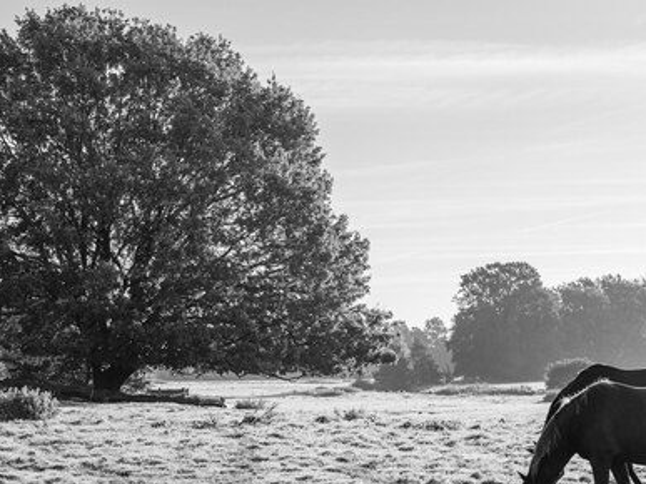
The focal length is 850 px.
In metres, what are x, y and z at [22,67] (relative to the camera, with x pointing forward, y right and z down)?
(34.70, -12.39, -7.21)

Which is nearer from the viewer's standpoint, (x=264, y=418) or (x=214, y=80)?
(x=264, y=418)

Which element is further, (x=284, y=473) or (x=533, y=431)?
(x=533, y=431)

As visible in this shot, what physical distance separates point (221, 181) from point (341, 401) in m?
19.2

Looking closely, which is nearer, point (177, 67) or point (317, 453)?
point (317, 453)

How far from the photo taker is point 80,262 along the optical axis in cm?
3527

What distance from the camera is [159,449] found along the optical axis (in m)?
20.9

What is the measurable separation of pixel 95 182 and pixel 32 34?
810 cm

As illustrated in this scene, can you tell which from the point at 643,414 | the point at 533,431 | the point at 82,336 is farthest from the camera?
the point at 82,336

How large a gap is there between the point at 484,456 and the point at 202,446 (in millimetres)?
7091

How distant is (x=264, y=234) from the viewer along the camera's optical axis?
35564mm

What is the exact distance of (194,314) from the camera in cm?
3471

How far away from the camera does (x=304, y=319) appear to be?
1394 inches

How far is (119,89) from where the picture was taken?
3403cm

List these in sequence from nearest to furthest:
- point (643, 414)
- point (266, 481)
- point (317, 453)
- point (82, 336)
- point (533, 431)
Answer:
point (643, 414), point (266, 481), point (317, 453), point (533, 431), point (82, 336)

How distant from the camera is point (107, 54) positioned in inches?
1361

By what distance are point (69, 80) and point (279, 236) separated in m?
10.6

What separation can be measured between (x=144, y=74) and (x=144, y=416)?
14.7 m

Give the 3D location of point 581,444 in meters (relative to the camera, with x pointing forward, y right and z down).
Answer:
(13.24, 3.92, 3.09)

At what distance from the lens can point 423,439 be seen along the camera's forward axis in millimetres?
24233

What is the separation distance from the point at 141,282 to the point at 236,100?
8868 millimetres

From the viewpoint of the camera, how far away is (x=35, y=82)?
33793 millimetres

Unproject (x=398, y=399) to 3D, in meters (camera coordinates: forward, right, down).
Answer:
(50.49, 4.41, 9.30)
